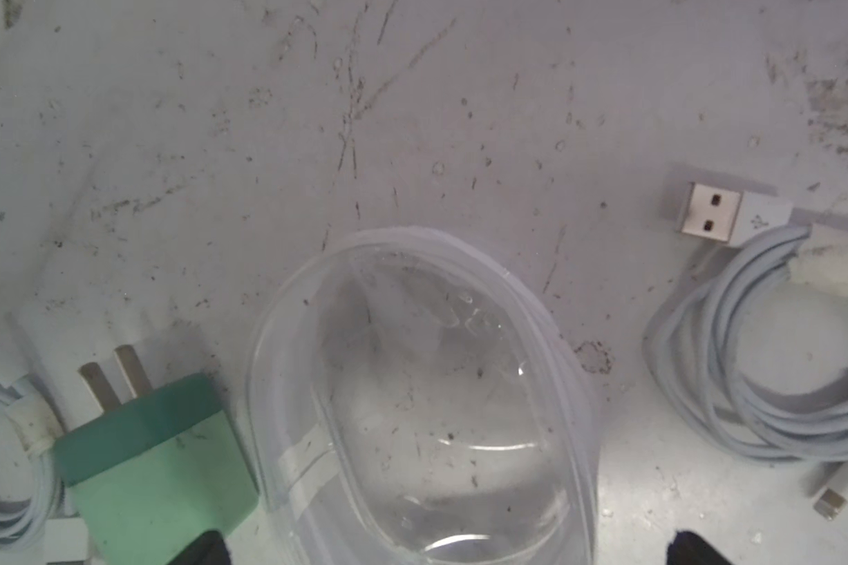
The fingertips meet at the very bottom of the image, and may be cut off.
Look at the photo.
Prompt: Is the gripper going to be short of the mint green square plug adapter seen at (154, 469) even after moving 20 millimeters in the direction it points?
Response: yep

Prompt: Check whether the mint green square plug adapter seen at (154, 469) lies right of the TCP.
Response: nope

